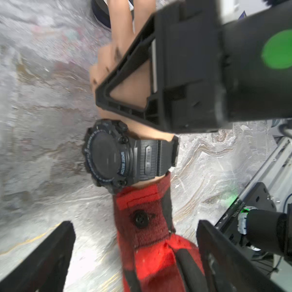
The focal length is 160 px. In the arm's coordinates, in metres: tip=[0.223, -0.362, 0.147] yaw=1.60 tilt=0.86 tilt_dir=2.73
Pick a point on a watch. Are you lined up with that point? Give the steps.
Watch: at (108, 156)
Spot straight below the gripper: (91, 208)
Error right in the picture ~ -0.006 m, after correcting for the viewing angle (in raw pixels, the point is right of the landing spot)
Error up in the picture ~ 0.048 m
Picture right, in the arm's axes = (cos(yaw), sin(yaw)) = (cos(1.60), sin(1.60)) = (-0.029, 1.000)
Picture up, in the arm's axes = (-sin(yaw), cos(yaw)) = (-1.000, -0.029)
Move = error right * picture right + error up * picture up = -0.006 * (-0.029, 1.000) + 0.048 * (-1.000, -0.029) = (-0.048, -0.007) m
Goal = tip + move = (0.223, -0.362) + (-0.048, -0.007) = (0.175, -0.369) m
Distance to move = sqrt((-0.048)**2 + (-0.007)**2) = 0.049 m
Lined up (within 0.02 m)? 0.049 >= 0.02, so no
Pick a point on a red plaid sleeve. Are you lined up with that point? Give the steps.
Red plaid sleeve: at (149, 252)
Spot straight below the gripper: (91, 208)
Error right in the picture ~ 0.031 m
Error up in the picture ~ -0.025 m
Picture right, in the arm's axes = (cos(yaw), sin(yaw)) = (cos(1.60), sin(1.60)) = (-0.029, 1.000)
Picture up, in the arm's axes = (-sin(yaw), cos(yaw)) = (-1.000, -0.029)
Move = error right * picture right + error up * picture up = 0.031 * (-0.029, 1.000) + (-0.025) * (-1.000, -0.029) = (0.024, 0.032) m
Goal = tip + move = (0.223, -0.362) + (0.024, 0.032) = (0.247, -0.330) m
Distance to move = sqrt(0.024**2 + 0.032**2) = 0.040 m
Lined up (within 0.02 m)? 0.040 >= 0.02, so no
